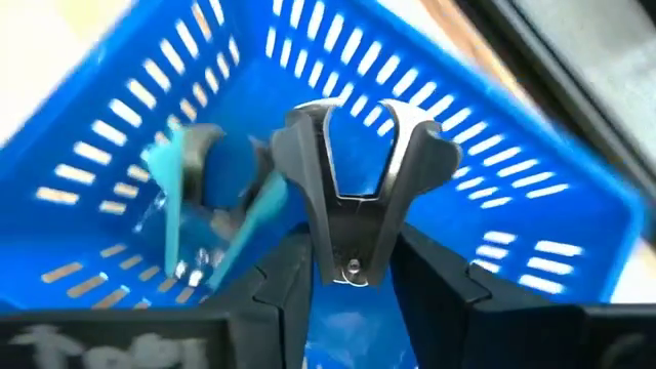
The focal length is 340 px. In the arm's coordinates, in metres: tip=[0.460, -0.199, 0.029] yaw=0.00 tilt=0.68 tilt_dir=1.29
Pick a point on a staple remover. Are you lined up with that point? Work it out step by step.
Staple remover: pixel (354, 228)
Going straight down, the gripper lands at: (358, 239)
Error right in the picture ~ -0.006 m
Error up in the picture ~ 0.001 m
Picture right, in the arm's axes = (cos(yaw), sin(yaw)) = (cos(0.00), sin(0.00)) = (1.000, 0.000)
Picture up, in the arm's axes = (-sin(yaw), cos(yaw)) = (0.000, 1.000)
Move = error right * picture right + error up * picture up = -0.006 * (1.000, 0.000) + 0.001 * (0.000, 1.000) = (-0.006, 0.001) m
Target = tip + move = (0.460, -0.199) + (-0.006, 0.001) = (0.454, -0.198) m
Length of the move = sqrt((-0.006)**2 + 0.001**2) = 0.006 m
Lined up (within 0.02 m)? 0.006 < 0.02, so yes
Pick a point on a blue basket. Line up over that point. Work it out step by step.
Blue basket: pixel (533, 195)
Going straight down, the gripper lands at: (358, 239)
Error right in the picture ~ 0.074 m
Error up in the picture ~ 0.020 m
Picture right, in the arm's axes = (cos(yaw), sin(yaw)) = (cos(0.00), sin(0.00)) = (1.000, 0.000)
Picture up, in the arm's axes = (-sin(yaw), cos(yaw)) = (0.000, 1.000)
Move = error right * picture right + error up * picture up = 0.074 * (1.000, 0.000) + 0.020 * (0.000, 1.000) = (0.074, 0.020) m
Target = tip + move = (0.460, -0.199) + (0.074, 0.020) = (0.534, -0.179) m
Length of the move = sqrt(0.074**2 + 0.020**2) = 0.077 m
Lined up before moving (within 0.02 m)? 0.077 >= 0.02, so no
